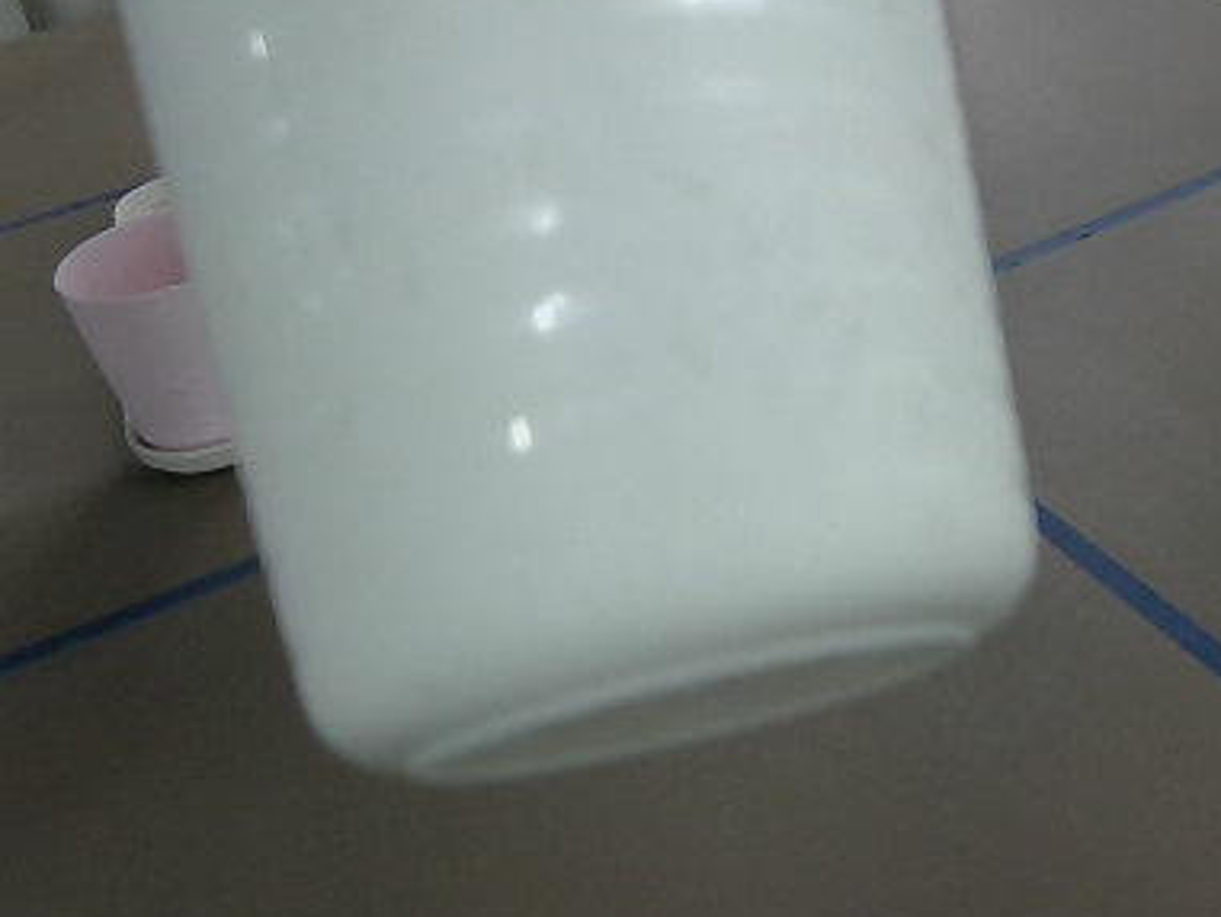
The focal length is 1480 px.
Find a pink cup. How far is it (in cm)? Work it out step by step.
Location: (123, 283)
Edge pixels: (107, 233), (177, 450)
Span in pixels = sqrt((177 - 107)^2 + (450 - 233)^2) = 228 px
Physical span ≈ 9.3 cm
Distance from the camera = focal length * physical span / span in pixels = 1480 * 9.3 / 228 = 60.4 cm
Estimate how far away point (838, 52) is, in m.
0.117
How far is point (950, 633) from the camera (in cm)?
11.7
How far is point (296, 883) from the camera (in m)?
0.409
